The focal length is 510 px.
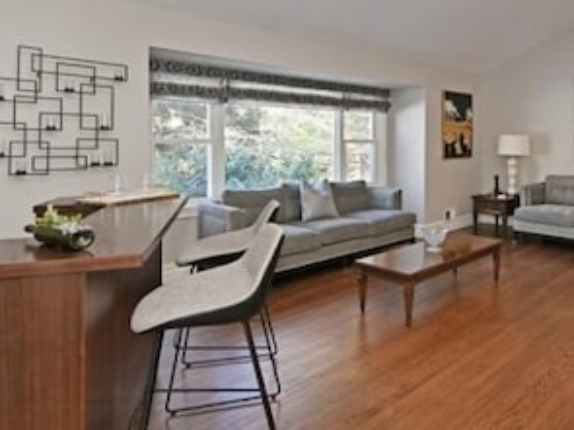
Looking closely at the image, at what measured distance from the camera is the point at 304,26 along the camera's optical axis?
4.81 meters

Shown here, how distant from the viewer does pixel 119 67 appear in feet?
13.2

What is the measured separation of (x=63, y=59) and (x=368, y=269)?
101 inches

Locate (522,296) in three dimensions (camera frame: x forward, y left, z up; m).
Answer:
(3.84, -1.91, -0.66)

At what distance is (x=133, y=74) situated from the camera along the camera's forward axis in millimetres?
4074

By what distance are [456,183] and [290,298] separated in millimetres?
3719

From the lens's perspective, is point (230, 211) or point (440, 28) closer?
point (230, 211)

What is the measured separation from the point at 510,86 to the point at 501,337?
480 cm

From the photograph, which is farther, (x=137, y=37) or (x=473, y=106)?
(x=473, y=106)

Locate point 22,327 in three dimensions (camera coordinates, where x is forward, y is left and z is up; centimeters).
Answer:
(145, 64, -28)

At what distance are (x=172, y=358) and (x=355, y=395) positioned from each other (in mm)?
1208

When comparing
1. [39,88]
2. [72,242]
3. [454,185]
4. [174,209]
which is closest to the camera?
[72,242]

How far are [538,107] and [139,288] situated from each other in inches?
233

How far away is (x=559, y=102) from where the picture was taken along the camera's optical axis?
20.1 ft

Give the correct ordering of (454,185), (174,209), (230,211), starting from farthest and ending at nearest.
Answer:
(454,185)
(230,211)
(174,209)

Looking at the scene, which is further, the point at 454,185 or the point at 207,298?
the point at 454,185

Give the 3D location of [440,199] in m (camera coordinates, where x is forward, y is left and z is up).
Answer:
(6.65, -2.13, 0.21)

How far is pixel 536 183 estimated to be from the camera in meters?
6.17

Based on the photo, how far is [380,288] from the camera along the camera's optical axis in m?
4.27

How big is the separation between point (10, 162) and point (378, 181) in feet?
14.1

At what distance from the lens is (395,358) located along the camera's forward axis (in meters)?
2.90

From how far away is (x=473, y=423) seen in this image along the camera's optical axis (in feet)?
7.17

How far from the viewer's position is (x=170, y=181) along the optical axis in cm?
501
